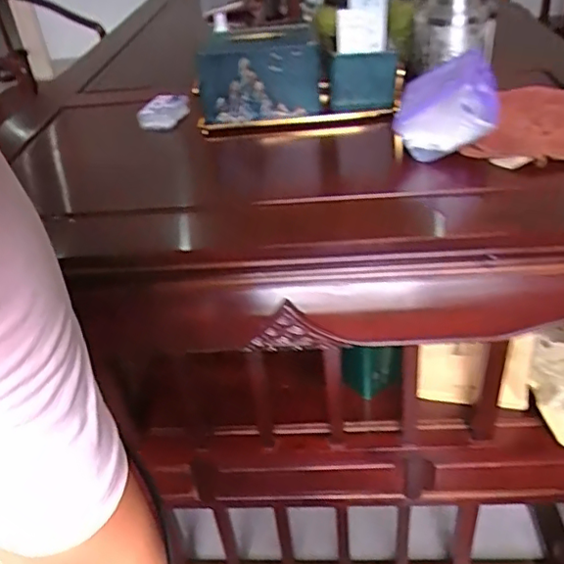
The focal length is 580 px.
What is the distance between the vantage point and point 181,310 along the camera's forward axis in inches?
26.25

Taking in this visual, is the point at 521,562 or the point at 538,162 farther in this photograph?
the point at 521,562

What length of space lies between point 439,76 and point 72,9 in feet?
6.347

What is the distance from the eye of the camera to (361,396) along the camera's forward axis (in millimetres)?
900

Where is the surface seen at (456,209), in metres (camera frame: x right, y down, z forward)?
(0.199, -0.083, 0.665)

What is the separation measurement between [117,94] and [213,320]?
584 mm

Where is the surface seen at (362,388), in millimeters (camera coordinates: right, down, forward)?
(124, 164, 900)

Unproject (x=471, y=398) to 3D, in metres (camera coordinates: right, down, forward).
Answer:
(0.283, 0.173, 0.872)

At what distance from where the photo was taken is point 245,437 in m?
0.851

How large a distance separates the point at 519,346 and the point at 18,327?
0.735m

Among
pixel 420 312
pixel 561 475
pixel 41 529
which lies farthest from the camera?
pixel 561 475

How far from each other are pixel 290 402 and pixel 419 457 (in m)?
0.199

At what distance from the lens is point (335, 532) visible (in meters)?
1.097

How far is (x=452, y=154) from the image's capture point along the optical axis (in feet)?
2.351

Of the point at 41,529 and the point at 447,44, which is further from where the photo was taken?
the point at 447,44

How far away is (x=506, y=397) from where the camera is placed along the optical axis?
855 millimetres

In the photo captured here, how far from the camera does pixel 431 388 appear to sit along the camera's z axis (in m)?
0.875

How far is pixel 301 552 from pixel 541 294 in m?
0.740

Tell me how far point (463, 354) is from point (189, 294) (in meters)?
0.430

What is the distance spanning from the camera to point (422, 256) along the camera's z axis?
0.602 meters

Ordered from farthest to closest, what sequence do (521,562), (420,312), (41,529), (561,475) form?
(521,562) > (561,475) > (420,312) > (41,529)

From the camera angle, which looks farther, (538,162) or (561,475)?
(561,475)

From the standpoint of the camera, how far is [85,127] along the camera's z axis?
1107 millimetres
